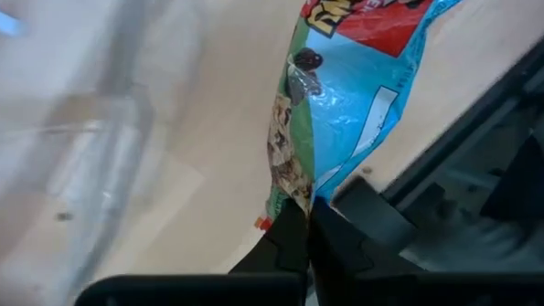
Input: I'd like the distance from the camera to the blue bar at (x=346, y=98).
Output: 0.09 meters.
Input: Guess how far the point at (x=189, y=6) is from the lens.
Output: 0.16 meters.
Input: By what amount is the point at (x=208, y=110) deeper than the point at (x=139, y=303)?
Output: 0.14 meters.
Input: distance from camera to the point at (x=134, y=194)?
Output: 0.19 meters.
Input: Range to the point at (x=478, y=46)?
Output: 0.15 meters.
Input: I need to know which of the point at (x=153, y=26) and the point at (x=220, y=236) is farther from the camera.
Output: The point at (x=220, y=236).
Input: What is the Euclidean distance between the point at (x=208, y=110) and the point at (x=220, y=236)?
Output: 0.08 meters.
